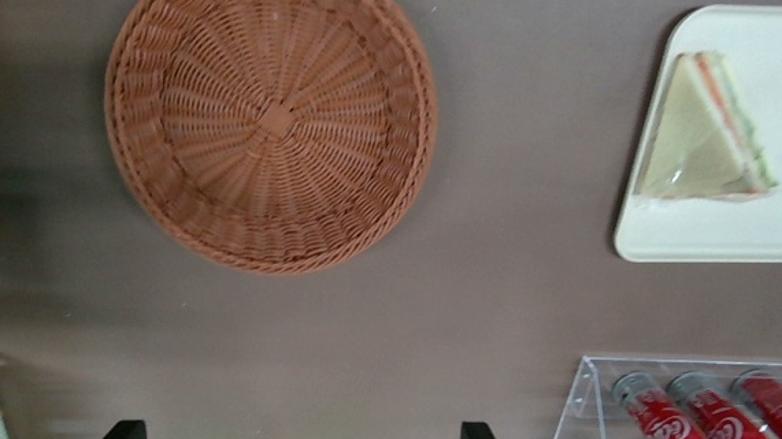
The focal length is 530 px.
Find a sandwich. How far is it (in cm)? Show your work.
Location: (707, 156)
Opposite edges: (707, 52), (707, 197)
Size in the image = 197 - 52 = 145 px
Actual size ~ 15.1 cm
Distance from the camera = focal length * actual size / size in the image = 530 * 15.1 / 145 = 55.2 cm
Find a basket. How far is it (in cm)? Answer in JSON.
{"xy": [271, 89], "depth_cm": 49.9}
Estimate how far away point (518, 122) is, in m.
0.536
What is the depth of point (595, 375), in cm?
68.1
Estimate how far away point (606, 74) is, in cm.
51.9
